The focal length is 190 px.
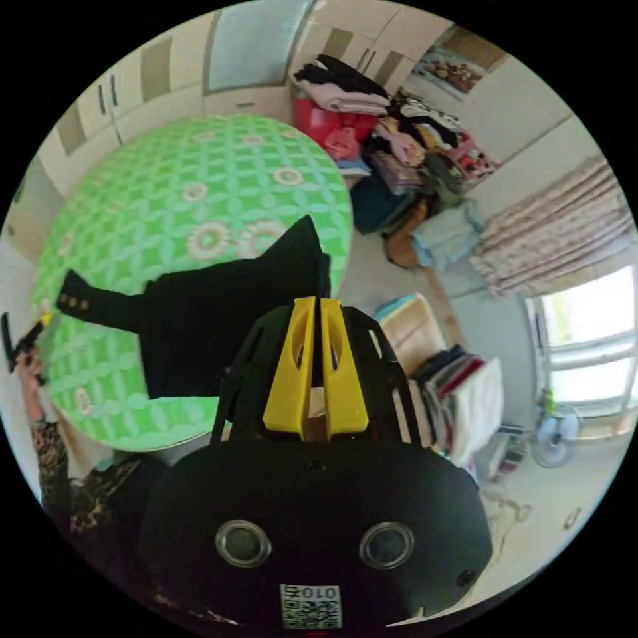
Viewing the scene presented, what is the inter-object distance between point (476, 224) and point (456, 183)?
0.322 meters

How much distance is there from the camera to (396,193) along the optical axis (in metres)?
1.002

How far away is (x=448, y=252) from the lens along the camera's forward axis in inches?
41.37

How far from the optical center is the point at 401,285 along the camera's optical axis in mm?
1584

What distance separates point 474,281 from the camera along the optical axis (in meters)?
1.266

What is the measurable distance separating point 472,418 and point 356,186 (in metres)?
1.615

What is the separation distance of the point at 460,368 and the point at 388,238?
51.12 inches

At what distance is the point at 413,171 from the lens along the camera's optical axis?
0.911m

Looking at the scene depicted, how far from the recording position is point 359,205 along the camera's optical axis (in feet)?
4.285

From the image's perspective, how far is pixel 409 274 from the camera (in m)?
1.633

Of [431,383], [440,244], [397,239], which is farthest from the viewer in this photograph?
[397,239]

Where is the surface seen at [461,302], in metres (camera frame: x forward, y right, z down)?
(1.487, 1.316, -0.219)

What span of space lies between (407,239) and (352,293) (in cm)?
62.1

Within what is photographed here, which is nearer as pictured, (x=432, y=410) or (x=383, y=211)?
(x=432, y=410)

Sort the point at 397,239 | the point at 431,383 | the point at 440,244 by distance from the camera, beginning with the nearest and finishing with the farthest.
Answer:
the point at 431,383, the point at 440,244, the point at 397,239

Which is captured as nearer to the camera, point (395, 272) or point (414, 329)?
point (414, 329)

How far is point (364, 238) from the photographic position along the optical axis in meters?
1.559

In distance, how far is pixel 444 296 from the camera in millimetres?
1624

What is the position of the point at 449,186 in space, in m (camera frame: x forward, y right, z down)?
(0.849, 0.827, -0.899)

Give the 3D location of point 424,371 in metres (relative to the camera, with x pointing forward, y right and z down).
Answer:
(0.773, 0.467, 0.204)

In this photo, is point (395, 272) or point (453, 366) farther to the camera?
point (395, 272)

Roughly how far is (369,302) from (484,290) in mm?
1020

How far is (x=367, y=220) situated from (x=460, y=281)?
0.981m
